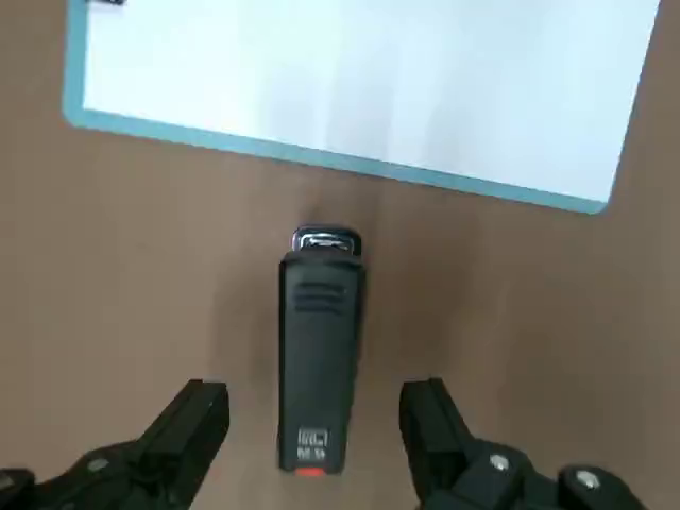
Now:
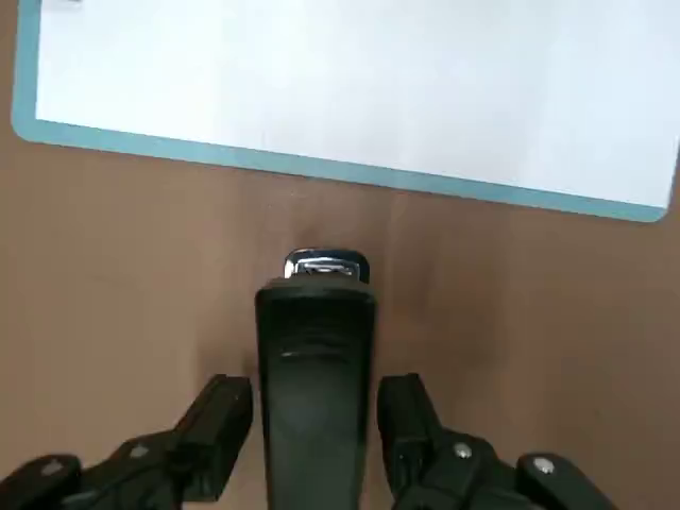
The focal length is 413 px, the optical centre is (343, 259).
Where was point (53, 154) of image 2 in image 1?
[98, 139]
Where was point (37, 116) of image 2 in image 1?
[85, 105]
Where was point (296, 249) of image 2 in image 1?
[302, 225]
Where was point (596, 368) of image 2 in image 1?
[543, 330]
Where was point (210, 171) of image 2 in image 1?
[232, 158]
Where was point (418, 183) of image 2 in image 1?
[406, 174]
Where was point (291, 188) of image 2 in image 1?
[300, 175]
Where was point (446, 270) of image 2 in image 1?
[426, 247]
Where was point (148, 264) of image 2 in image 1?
[178, 234]
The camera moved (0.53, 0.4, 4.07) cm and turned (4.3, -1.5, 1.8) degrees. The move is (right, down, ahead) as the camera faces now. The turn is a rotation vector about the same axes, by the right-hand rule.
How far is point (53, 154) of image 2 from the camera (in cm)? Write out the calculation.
In image 1: (98, 139)
Lens distortion: small
Corrected for the turn = (98, 139) rotated by (-4.3, 1.5, -1.8) degrees = (114, 181)
Parallax in x = 114 - 53 = 61 px
Pixels from centre = 114 - 343 = -229 px
Depth = (focal length · move right - pixels from centre · move ahead) / parallax = (413 · 0.53 - (-229) · 4.07) / 61 = (218.89 - (-932.03)) / 61 = 1150.92 / 61 = 18.9 cm
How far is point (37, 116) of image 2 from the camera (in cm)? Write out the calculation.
In image 1: (85, 105)
Lens distortion: small
Corrected for the turn = (85, 105) rotated by (-4.3, 1.5, -1.8) degrees = (102, 149)
Parallax in x = 102 - 37 = 65 px
Pixels from centre = 102 - 343 = -241 px
Depth = (focal length · move right - pixels from centre · move ahead) / parallax = (413 · 0.53 - (-241) · 4.07) / 65 = (218.89 - (-980.87)) / 65 = 1199.76 / 65 = 18.5 cm
